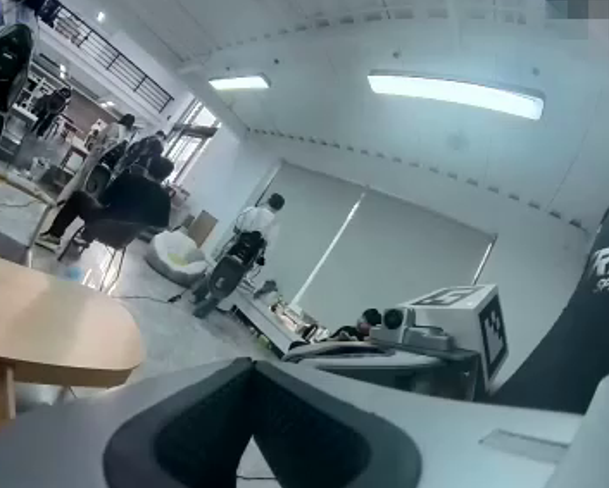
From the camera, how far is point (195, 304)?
2.88 m
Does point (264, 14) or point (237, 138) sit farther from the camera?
point (237, 138)
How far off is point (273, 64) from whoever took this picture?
2.72 m
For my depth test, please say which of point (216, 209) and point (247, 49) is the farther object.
point (216, 209)
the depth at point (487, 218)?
2.89 m
